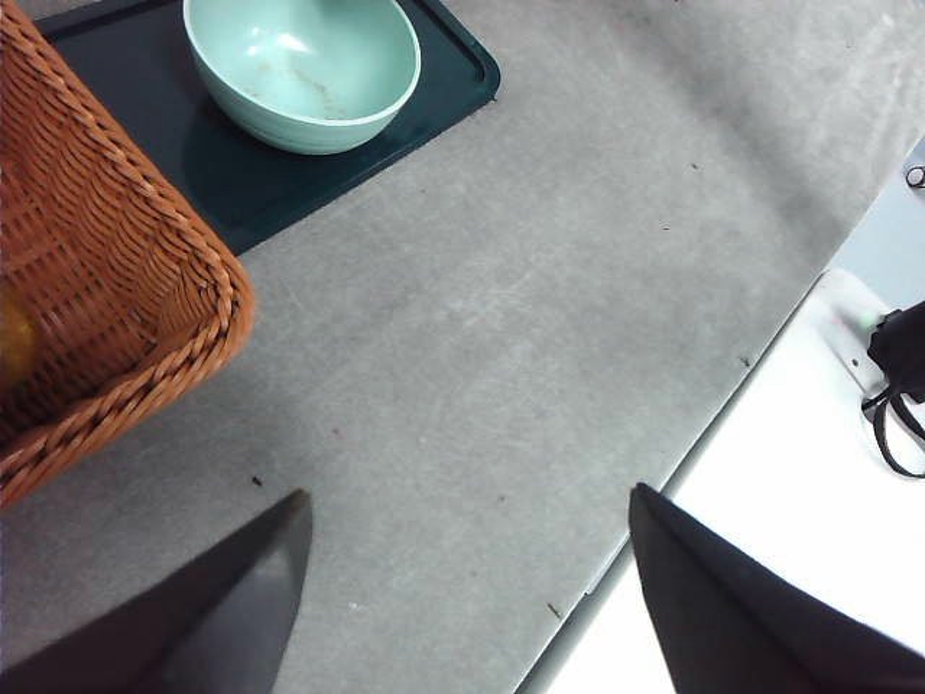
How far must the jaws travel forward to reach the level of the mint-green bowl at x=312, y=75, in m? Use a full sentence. The fingertips would draw even with the mint-green bowl at x=312, y=75 after a forward move of 0.327 m.
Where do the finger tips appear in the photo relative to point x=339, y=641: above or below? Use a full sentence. In the photo, the finger tips are above point x=339, y=641.
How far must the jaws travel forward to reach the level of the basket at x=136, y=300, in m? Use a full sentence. The fingertips would draw even with the basket at x=136, y=300 after a forward move of 0.183 m.
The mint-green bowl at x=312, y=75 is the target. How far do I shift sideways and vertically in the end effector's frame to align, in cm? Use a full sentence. Aligning the claw with the mint-green bowl at x=312, y=75 in the end effector's frame takes 9.8 cm to the left and 8.6 cm up.
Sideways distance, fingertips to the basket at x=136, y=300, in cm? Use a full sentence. In the left-right direction, the basket at x=136, y=300 is displaced from the claw by 15.4 cm to the left.
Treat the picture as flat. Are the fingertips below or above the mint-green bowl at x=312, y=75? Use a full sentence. The fingertips appear below the mint-green bowl at x=312, y=75 in the picture.
